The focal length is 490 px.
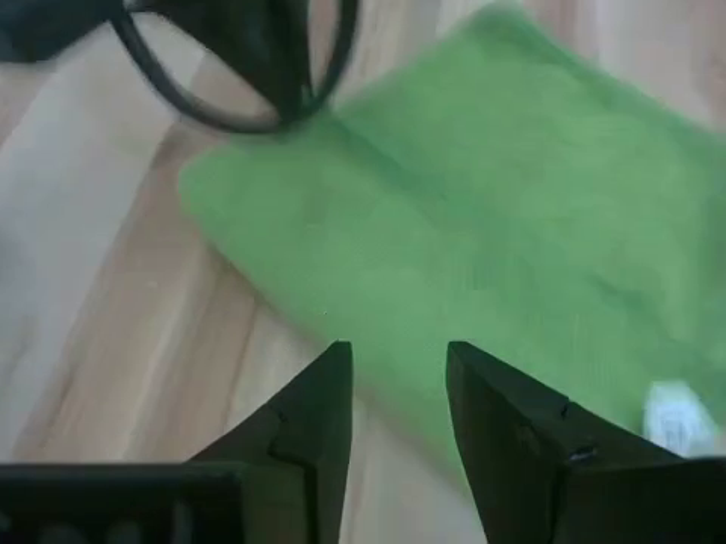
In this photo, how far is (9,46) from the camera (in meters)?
0.121

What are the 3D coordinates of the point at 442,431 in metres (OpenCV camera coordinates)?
(0.028, 0.057, 0.176)

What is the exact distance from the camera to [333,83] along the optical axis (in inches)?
10.45

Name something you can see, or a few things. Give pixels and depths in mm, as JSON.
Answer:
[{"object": "small white tag", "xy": [669, 408], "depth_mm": 175}]

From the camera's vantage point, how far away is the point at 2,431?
18.4 cm

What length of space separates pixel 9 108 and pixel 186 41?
0.107 meters

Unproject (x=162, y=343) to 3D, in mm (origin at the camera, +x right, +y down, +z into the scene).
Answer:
(-82, 29, 198)

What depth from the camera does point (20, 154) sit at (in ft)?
0.832

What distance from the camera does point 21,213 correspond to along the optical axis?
23.5 centimetres

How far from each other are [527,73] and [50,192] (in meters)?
0.252

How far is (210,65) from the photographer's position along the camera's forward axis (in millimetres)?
279

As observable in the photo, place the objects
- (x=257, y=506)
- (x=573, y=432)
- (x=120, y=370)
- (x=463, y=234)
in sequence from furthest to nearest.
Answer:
(x=463, y=234), (x=120, y=370), (x=573, y=432), (x=257, y=506)

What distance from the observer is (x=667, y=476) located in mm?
43

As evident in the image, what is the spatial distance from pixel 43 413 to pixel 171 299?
64 millimetres

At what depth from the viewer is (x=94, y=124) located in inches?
10.31

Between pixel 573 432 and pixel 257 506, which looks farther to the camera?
pixel 573 432

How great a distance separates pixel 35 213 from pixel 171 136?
2.98 inches
